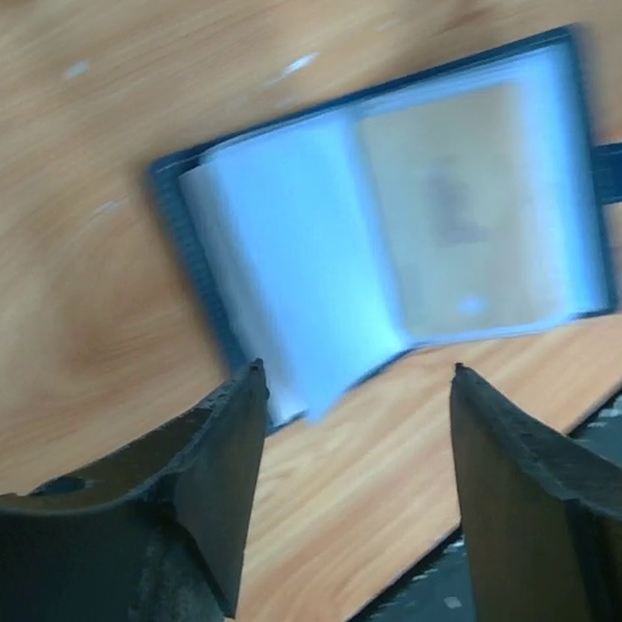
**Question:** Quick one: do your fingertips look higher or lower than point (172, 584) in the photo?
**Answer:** Higher

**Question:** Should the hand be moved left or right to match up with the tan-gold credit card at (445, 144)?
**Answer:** Right

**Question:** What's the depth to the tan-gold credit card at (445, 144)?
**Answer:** 197 mm

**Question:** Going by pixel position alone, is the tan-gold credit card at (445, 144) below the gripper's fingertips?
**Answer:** No

